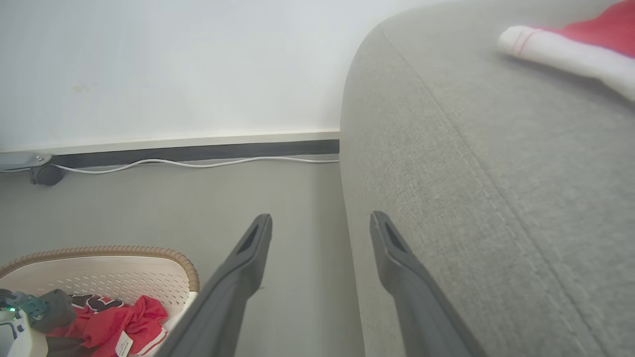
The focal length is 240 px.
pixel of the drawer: no drawer in view
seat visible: Y
